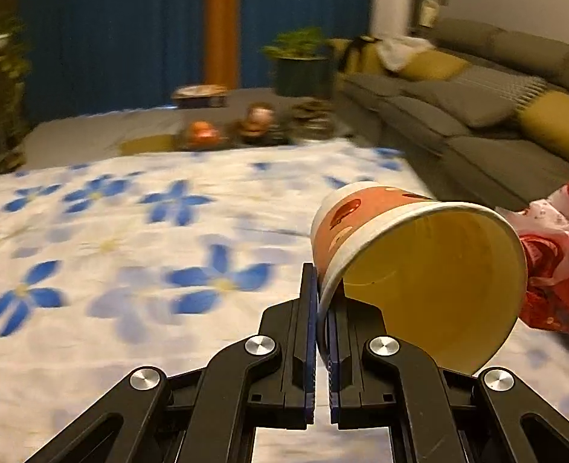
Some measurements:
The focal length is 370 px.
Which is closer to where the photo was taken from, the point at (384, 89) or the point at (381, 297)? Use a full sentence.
In the depth comparison of the point at (384, 89) and the point at (381, 297), the closer one is the point at (381, 297).
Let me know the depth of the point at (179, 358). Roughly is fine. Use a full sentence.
The point at (179, 358) has a depth from the camera of 1 ft.
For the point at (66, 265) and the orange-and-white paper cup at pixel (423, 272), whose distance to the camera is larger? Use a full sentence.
Of the point at (66, 265) and the orange-and-white paper cup at pixel (423, 272), the more remote from the camera is the point at (66, 265).
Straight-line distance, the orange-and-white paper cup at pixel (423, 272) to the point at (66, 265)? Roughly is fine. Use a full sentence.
Going straight from the orange-and-white paper cup at pixel (423, 272) to the point at (66, 265) covers 1 ft.
